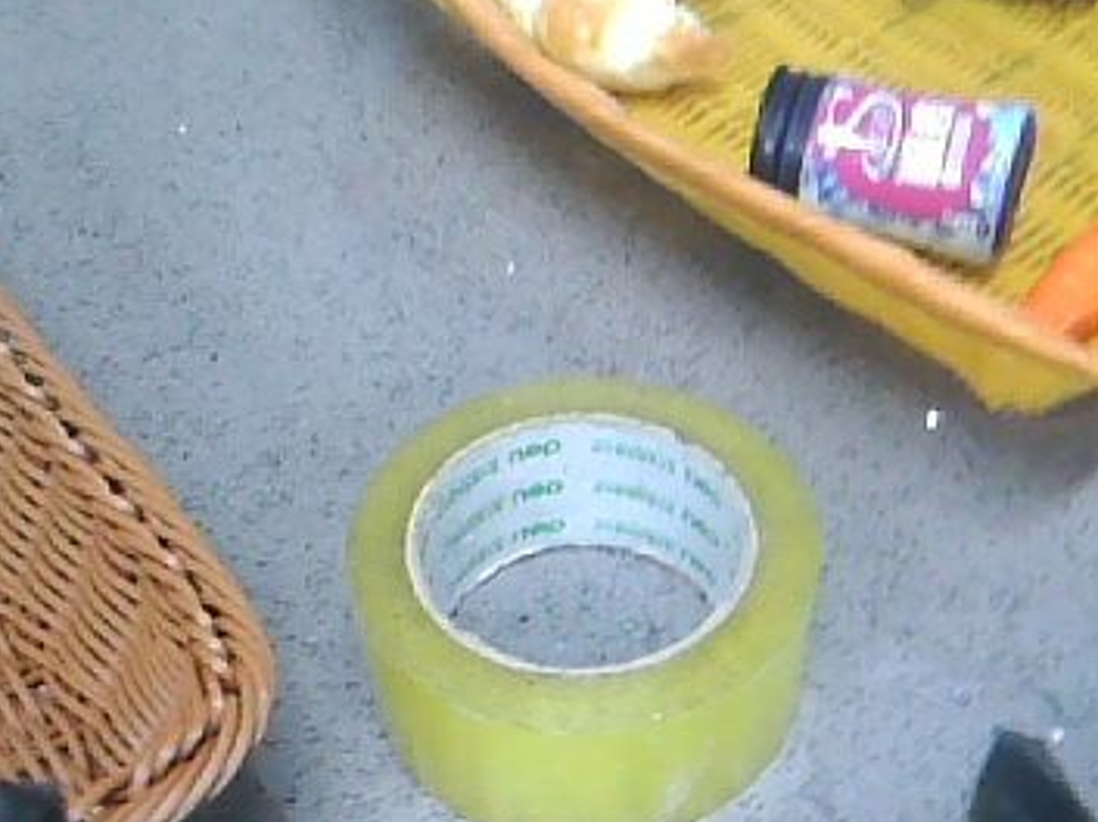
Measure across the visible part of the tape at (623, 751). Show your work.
Real span ≈ 10.1 cm
Edge pixels: (359, 610), (810, 610)
Apparent span = 810 − 359 = 451 px
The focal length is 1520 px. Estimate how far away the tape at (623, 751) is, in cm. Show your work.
Depth = focal length × real span / apparent span = 1520 × 10.1 / 451 = 34.0 cm
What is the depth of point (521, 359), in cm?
46.6
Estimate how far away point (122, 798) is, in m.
0.295
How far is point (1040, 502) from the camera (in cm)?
42.1
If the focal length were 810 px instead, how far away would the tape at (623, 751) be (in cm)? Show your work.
Depth = focal length × real span / apparent span = 810 × 10.1 / 451 = 18.1 cm
